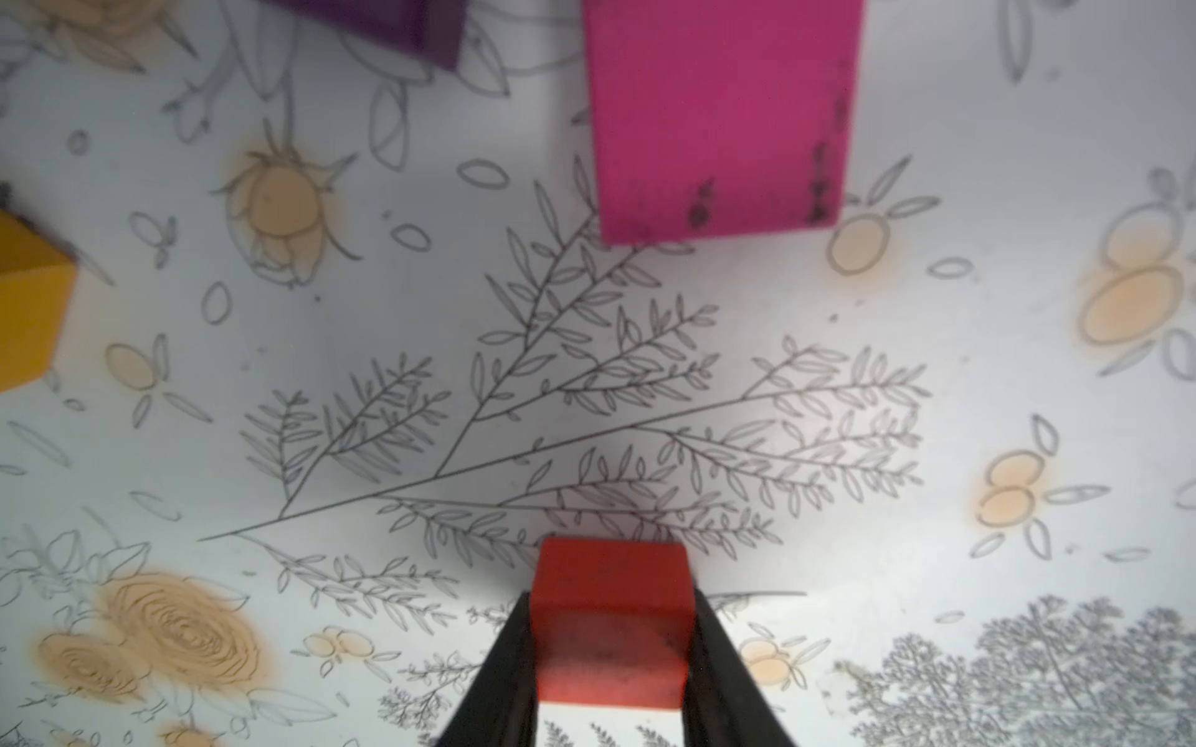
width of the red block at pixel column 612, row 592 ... 0.030 meters.
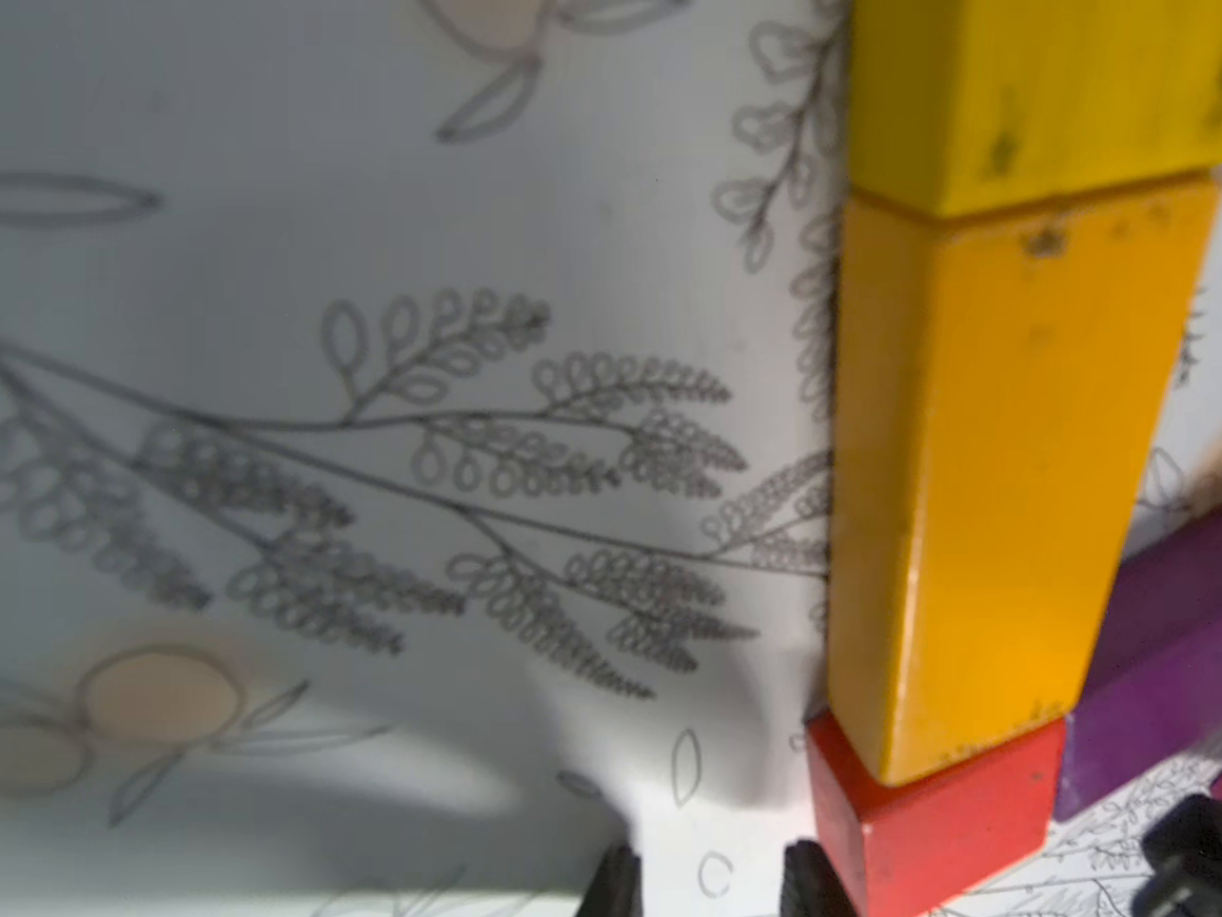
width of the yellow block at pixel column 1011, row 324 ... 0.030 meters.
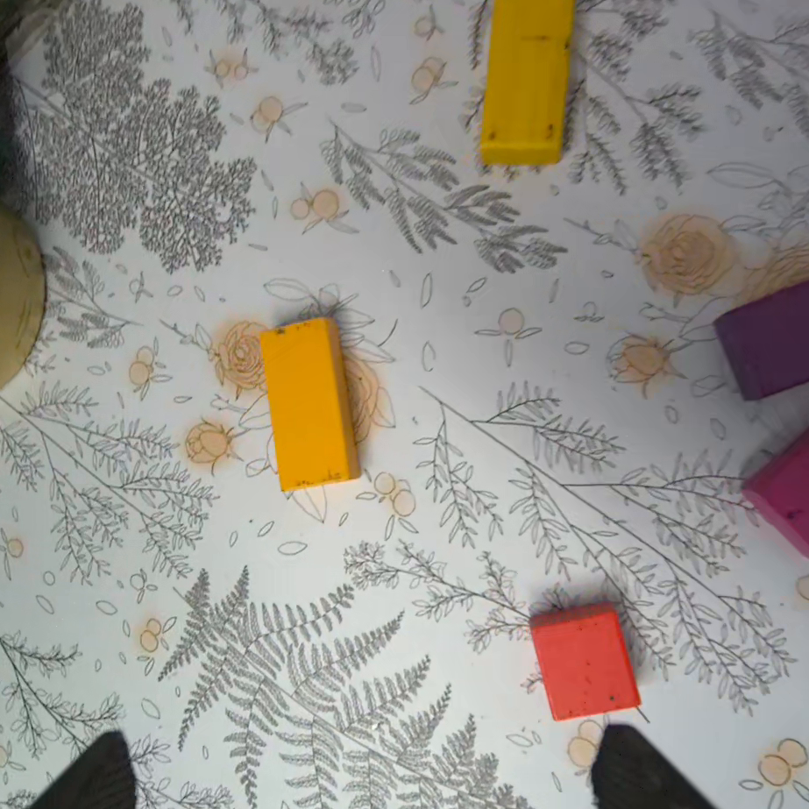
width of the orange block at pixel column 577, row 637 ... 0.029 meters.
